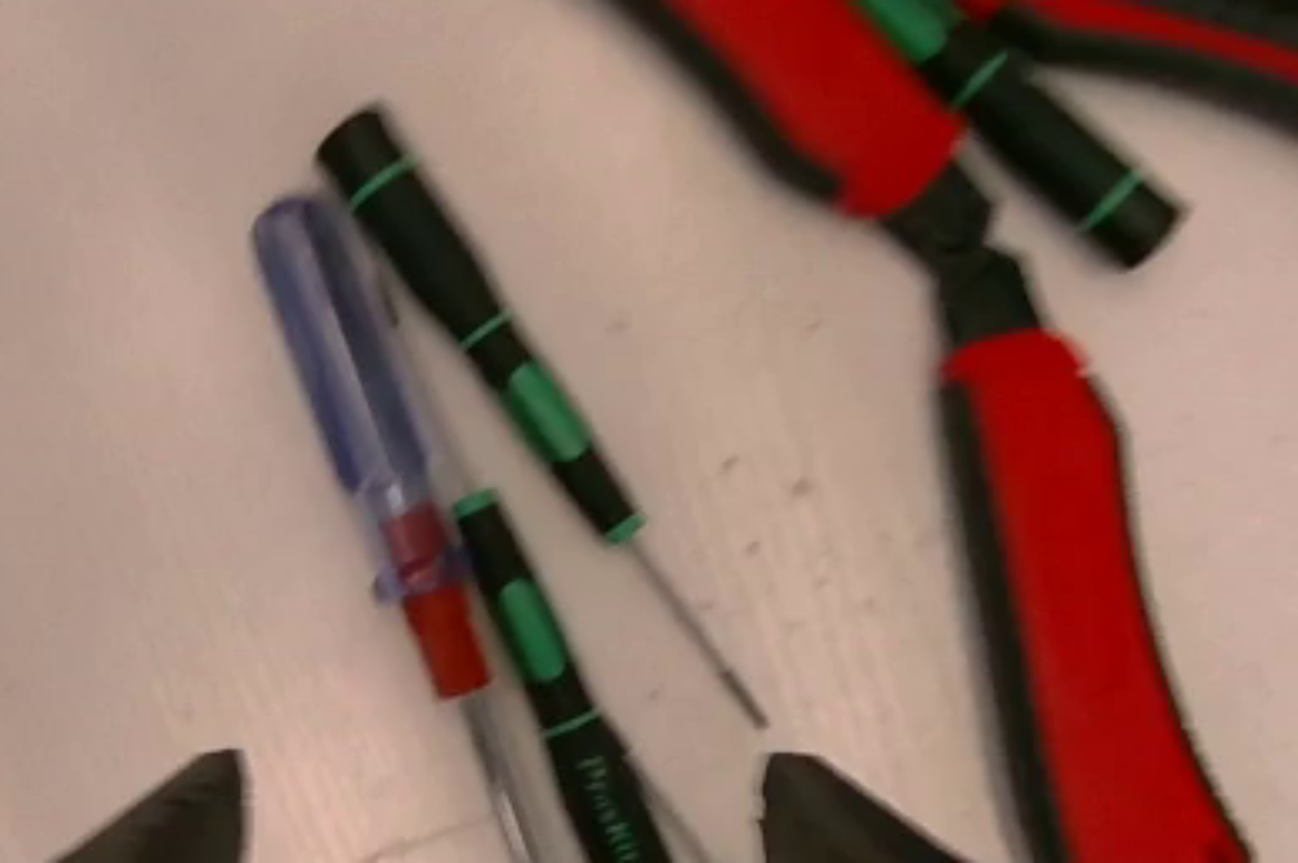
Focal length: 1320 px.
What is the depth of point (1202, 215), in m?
0.266
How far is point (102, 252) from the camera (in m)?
0.266
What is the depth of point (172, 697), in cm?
27.2
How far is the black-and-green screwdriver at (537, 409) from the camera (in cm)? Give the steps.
Real size ≈ 14.4 cm
Edge pixels: (343, 126), (754, 724)
Size in the image = √((754 - 343)² + (724 - 126)²) = 726 px
Depth = focal length · real size / size in the image = 1320 · 14.4 / 726 = 26.2 cm
